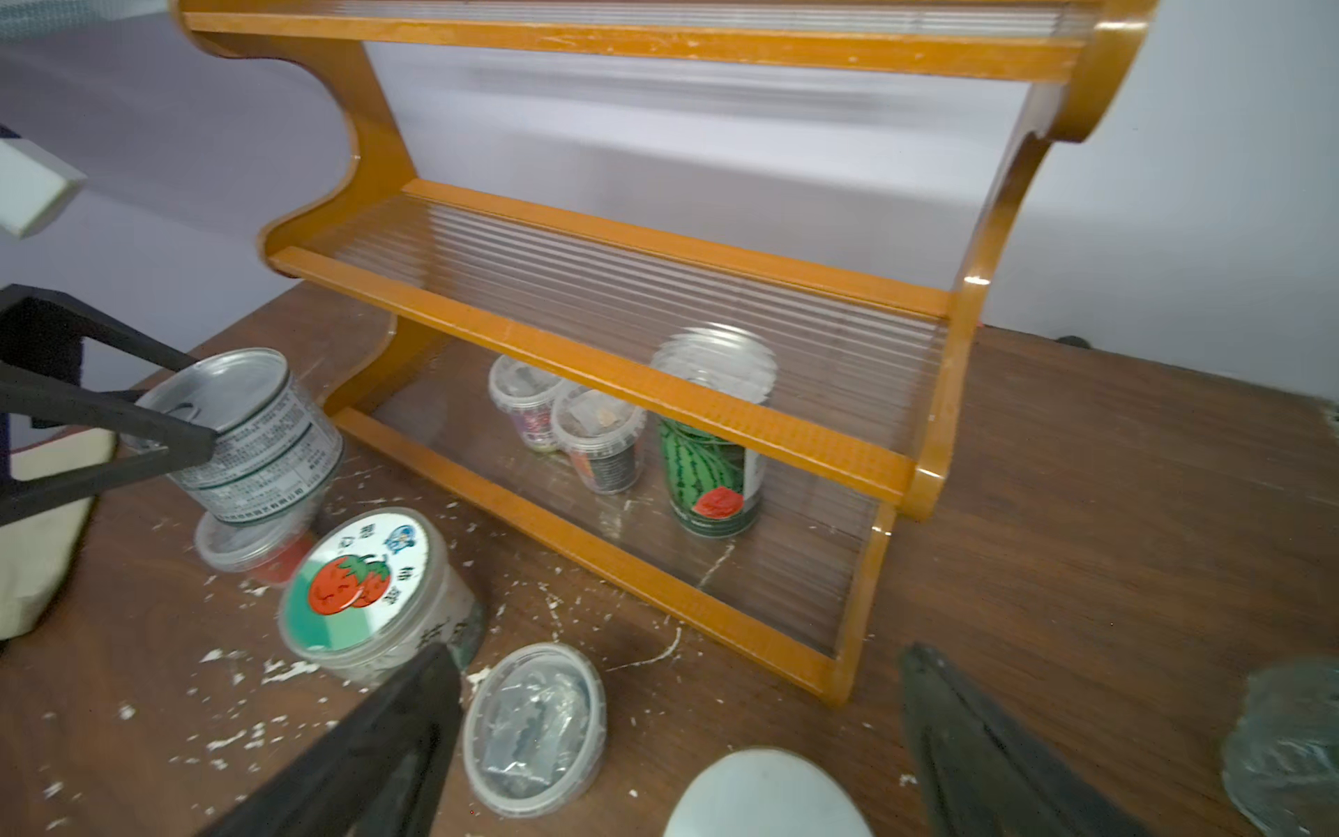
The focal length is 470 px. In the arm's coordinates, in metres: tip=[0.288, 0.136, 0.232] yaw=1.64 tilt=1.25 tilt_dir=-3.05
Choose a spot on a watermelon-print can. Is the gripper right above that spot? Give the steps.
Watermelon-print can: at (715, 464)
Spot straight below the gripper: (693, 788)
Offset right in the image ≈ 0.016 m
Offset up in the image ≈ 0.145 m
Image right, in the arm's axes = (cos(yaw), sin(yaw)) = (cos(1.64), sin(1.64)) = (-0.069, 0.998)
Image up, in the arm's axes = (-sin(yaw), cos(yaw)) = (-0.998, -0.069)
Move = offset right × image right + offset up × image up = 0.016 × (-0.069, 0.998) + 0.145 × (-0.998, -0.069) = (-0.146, 0.006) m
New position = tip + move = (0.288, 0.136) + (-0.146, 0.006) = (0.142, 0.142) m
Distance to move = √((-0.146)² + 0.006²) = 0.146 m
Lined up (within 0.02 m)? 0.146 ≥ 0.02, so no
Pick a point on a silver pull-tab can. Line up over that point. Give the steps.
Silver pull-tab can: at (245, 434)
Spot straight below the gripper: (693, 788)
Offset right in the image ≈ -0.219 m
Offset up in the image ≈ 0.120 m
Image right, in the arm's axes = (cos(yaw), sin(yaw)) = (cos(1.64), sin(1.64)) = (-0.069, 0.998)
Image up, in the arm's axes = (-sin(yaw), cos(yaw)) = (-0.998, -0.069)
Move = offset right × image right + offset up × image up = -0.219 × (-0.069, 0.998) + 0.120 × (-0.998, -0.069) = (-0.105, -0.227) m
New position = tip + move = (0.288, 0.136) + (-0.105, -0.227) = (0.183, -0.091) m
Distance to move = √((-0.105)² + (-0.227)²) = 0.250 m
Lined up before the move (within 0.02 m)? 0.250 ≥ 0.02, so no
